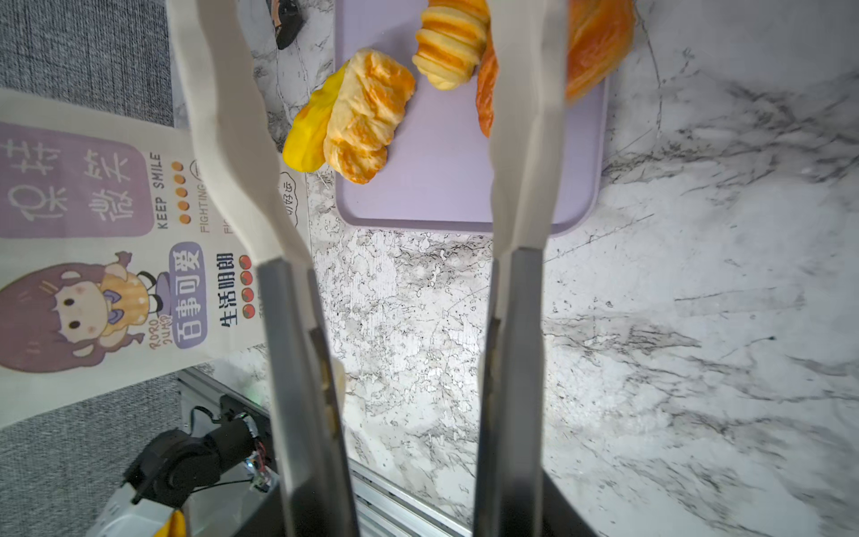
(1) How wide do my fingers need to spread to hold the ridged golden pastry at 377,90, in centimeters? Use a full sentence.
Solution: To fit around the ridged golden pastry at 377,90, the fingers should spread 6.0 cm.
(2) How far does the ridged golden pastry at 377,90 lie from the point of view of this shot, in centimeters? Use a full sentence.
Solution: The distance between the lens and the ridged golden pastry at 377,90 is 26.4 cm.
